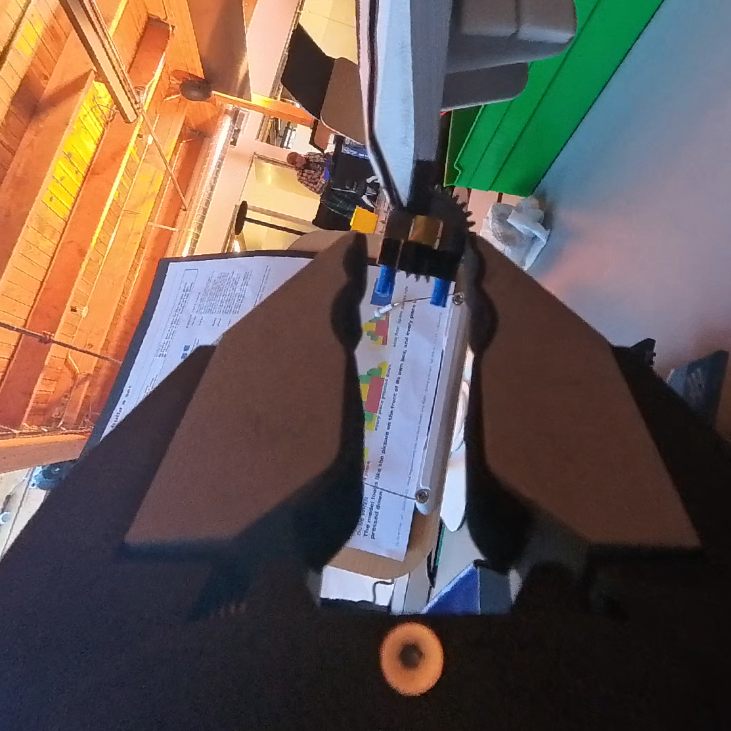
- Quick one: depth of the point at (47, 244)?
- 507.8 centimeters
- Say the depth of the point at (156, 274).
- 77.2 centimeters
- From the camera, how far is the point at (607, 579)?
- 6.3 centimeters
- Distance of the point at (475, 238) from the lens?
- 12.2 centimeters
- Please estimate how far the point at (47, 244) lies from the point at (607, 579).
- 592.6 centimeters
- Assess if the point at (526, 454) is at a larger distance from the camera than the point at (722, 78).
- No
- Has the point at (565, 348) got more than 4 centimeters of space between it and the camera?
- Yes
